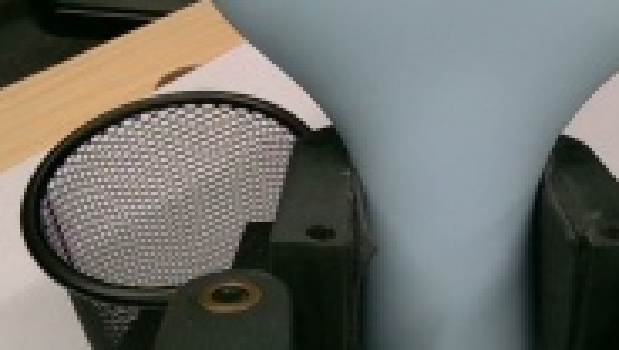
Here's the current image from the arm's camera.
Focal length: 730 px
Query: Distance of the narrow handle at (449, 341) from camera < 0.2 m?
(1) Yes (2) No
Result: 1
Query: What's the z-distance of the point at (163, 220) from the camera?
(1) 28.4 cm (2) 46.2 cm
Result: 1
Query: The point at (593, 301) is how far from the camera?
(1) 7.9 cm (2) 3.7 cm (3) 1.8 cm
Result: 1
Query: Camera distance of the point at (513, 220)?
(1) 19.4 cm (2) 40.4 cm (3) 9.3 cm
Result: 3
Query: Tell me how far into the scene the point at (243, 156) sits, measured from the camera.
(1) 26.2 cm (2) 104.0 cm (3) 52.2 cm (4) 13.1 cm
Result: 1
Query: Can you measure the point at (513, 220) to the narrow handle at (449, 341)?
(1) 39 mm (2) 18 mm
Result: 2
